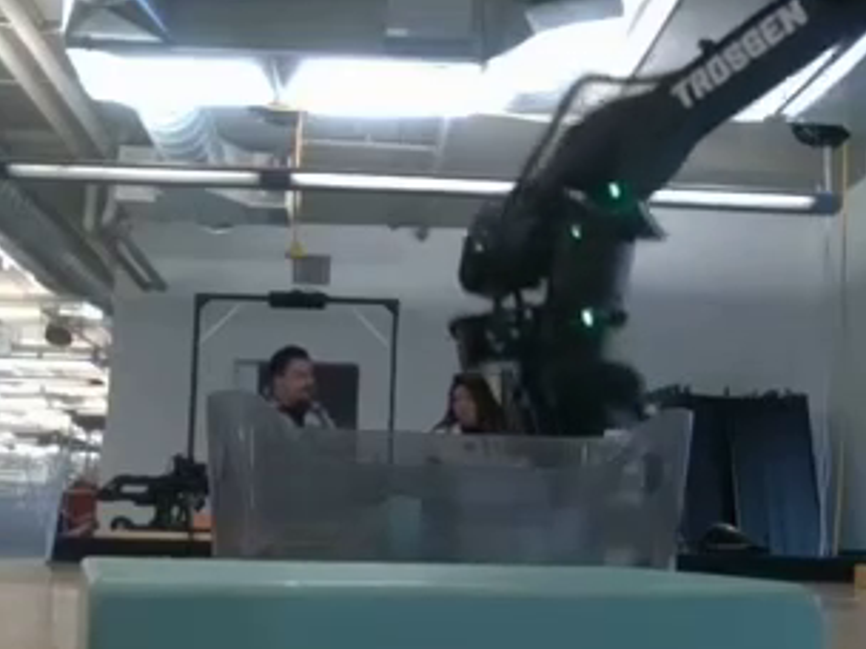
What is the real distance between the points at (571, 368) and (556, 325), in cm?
8.0
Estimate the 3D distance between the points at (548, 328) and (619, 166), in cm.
12.0
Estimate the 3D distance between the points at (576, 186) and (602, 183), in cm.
2.2
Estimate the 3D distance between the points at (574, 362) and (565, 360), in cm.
0.6
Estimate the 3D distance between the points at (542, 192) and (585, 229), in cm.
4.3
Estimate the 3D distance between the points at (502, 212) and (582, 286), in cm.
11.2
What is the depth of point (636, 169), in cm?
65.0
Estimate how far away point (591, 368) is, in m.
0.588
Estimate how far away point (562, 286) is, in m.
0.661
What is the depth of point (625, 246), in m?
0.662
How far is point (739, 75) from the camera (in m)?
0.597
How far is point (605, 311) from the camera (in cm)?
65.8
